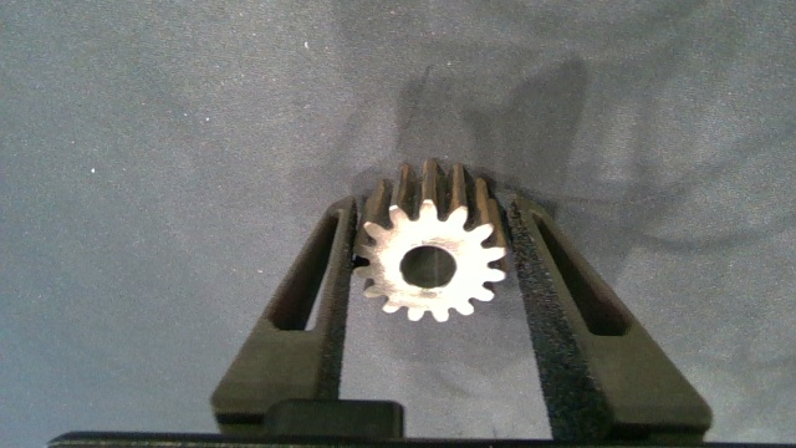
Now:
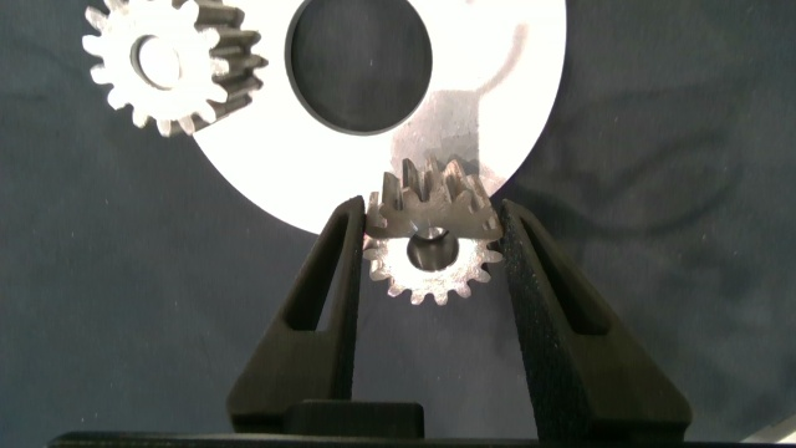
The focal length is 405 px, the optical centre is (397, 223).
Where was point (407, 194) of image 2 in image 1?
moved
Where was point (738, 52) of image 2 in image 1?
out of view
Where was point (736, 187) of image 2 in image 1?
out of view
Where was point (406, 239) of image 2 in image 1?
moved
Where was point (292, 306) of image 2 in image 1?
on the gripper
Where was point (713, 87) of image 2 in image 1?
out of view
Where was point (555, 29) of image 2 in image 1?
out of view
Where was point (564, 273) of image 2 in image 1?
on the gripper
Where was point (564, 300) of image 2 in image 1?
on the gripper
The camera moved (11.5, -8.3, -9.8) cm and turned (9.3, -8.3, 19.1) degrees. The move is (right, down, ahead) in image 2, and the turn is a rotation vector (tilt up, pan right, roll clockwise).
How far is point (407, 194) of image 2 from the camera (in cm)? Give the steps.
Same point in image 1: it moved, so can't triangulate
Estimated depth ≈ 11.2 cm
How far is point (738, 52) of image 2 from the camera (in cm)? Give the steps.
Same point in image 1: out of view, so can't triangulate
Estimated depth ≈ 13.9 cm
